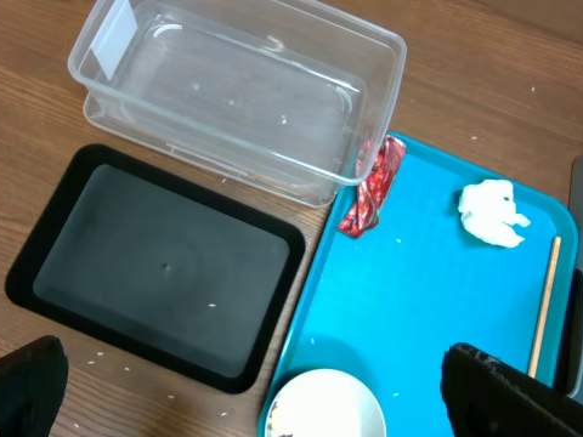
Seen from the camera, the spot at pixel 400,293 lies further off than the spot at pixel 28,267 by about 8 cm.
The estimated distance from the spot at pixel 28,267 to the spot at pixel 181,274 is 16 cm.
The spot at pixel 0,26 appears at a camera distance of 45 cm.
